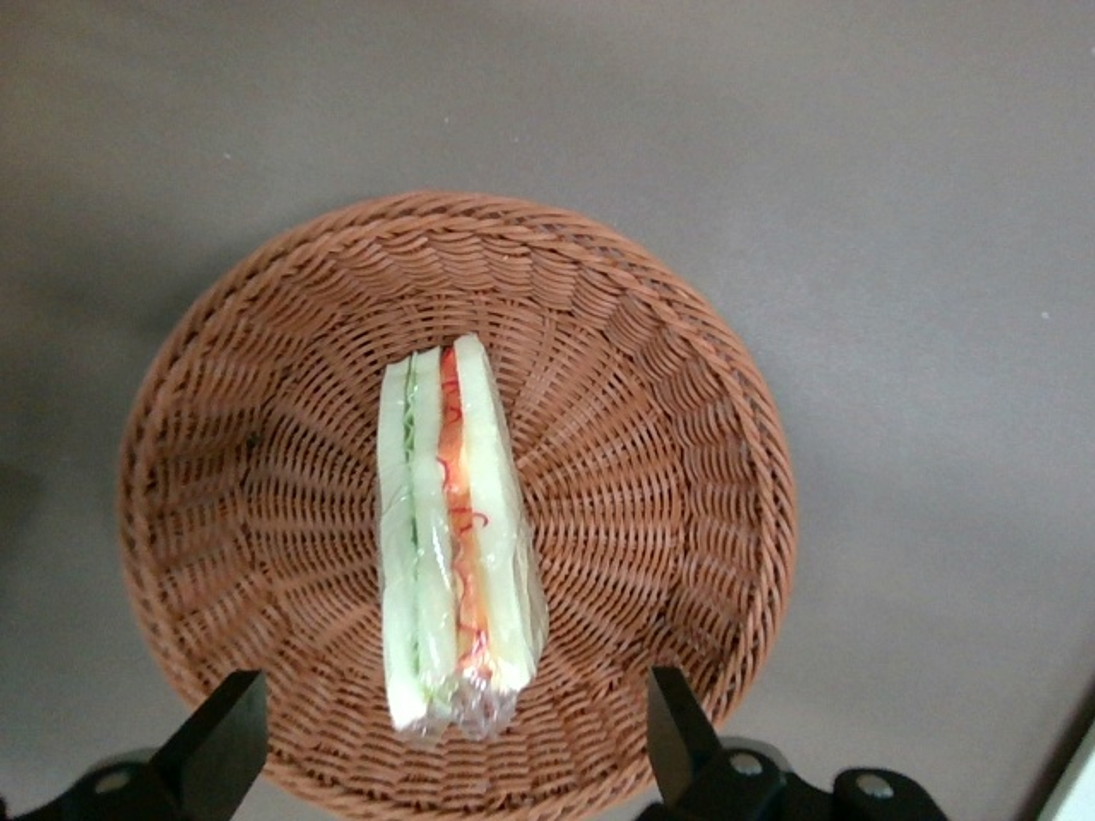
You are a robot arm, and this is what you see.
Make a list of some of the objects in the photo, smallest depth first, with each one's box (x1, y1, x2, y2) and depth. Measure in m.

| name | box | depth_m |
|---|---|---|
| wrapped sandwich | [376, 335, 548, 737] | 0.224 |
| brown wicker basket | [118, 193, 796, 819] | 0.317 |

